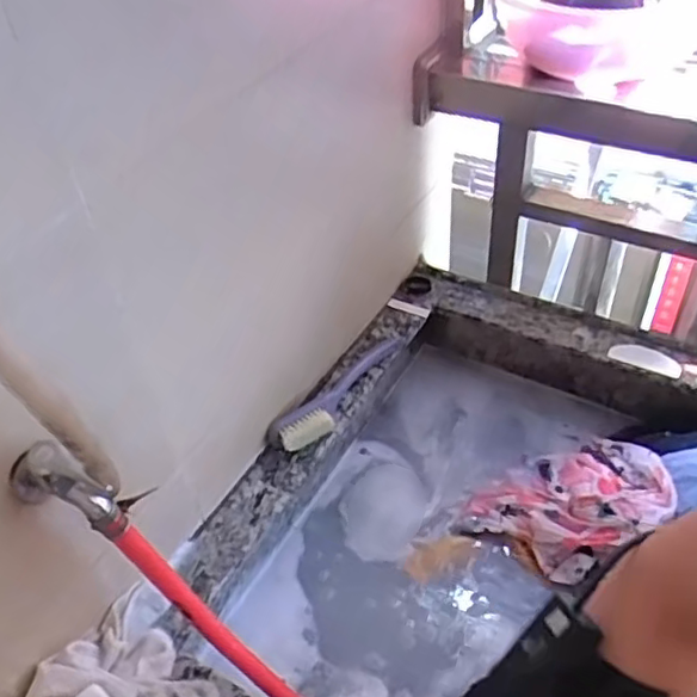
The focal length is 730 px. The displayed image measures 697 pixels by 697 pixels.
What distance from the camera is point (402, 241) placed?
1.061 metres

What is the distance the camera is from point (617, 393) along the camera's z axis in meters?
0.985

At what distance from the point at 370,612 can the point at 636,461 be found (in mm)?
366

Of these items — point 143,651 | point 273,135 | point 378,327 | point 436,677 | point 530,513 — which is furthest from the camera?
point 273,135

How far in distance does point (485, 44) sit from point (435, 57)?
0.385ft

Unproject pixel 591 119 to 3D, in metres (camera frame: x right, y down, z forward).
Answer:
(0.259, -0.244, 0.779)

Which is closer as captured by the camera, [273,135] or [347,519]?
[347,519]

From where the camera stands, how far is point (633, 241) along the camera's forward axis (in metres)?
0.903

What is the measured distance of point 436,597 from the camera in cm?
82.9

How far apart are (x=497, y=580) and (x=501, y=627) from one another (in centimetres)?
5.7

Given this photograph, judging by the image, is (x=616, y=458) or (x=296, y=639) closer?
(x=296, y=639)

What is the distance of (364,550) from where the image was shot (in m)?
0.901

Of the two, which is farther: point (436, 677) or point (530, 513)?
point (530, 513)

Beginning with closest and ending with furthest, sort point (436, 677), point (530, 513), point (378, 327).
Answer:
point (436, 677)
point (530, 513)
point (378, 327)

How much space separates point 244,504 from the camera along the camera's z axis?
0.800 m

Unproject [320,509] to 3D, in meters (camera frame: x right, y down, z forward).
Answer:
(-0.036, 0.204, 0.928)

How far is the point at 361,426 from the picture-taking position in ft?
3.272

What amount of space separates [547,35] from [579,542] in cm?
55.5

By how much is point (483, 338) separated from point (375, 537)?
33.4cm

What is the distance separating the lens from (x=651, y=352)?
916mm

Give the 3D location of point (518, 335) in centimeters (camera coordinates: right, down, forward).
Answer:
(22.9, -1.7, 98.4)

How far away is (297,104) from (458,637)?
721mm

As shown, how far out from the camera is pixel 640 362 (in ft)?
2.977
